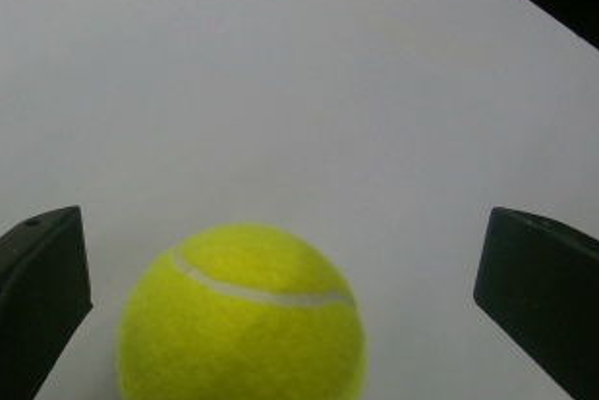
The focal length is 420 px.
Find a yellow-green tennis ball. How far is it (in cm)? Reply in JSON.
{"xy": [242, 358], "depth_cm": 8.6}
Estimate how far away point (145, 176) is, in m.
0.170
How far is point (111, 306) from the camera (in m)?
0.145
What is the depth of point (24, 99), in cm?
17.2
